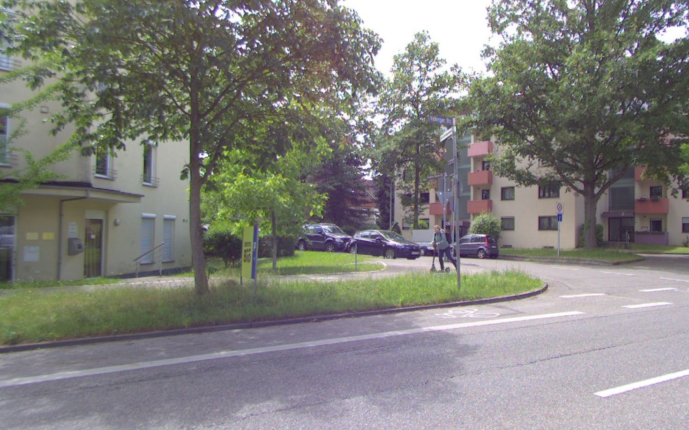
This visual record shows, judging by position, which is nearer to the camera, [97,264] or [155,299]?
[155,299]

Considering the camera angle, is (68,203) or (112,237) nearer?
(68,203)

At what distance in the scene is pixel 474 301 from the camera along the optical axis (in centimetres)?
998

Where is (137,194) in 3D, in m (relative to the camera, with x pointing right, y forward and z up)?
(-7.74, 17.66, 0.74)

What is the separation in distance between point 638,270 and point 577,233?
21848 millimetres

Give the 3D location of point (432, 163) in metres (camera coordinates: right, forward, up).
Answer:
(6.49, 33.61, 3.64)

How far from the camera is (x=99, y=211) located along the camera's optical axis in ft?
58.6

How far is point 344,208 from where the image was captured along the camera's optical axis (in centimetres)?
5331

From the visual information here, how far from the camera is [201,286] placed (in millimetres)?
8648

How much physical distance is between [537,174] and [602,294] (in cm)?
2415

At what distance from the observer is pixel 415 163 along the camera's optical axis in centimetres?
3741

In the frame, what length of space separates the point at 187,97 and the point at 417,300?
591cm

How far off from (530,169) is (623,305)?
33.3 metres

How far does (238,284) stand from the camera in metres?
9.45

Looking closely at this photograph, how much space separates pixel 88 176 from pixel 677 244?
38712mm

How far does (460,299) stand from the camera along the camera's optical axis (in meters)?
9.98

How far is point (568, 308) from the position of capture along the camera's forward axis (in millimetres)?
8940

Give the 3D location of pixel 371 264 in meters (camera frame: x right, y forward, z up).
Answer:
(0.96, 15.91, -1.64)

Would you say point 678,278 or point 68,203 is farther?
point 68,203

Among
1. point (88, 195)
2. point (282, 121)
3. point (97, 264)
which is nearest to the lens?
point (282, 121)

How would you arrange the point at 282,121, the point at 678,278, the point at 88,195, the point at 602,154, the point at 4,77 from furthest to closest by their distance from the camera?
1. the point at 602,154
2. the point at 88,195
3. the point at 678,278
4. the point at 4,77
5. the point at 282,121

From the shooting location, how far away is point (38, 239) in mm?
15471

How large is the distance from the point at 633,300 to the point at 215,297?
352 inches
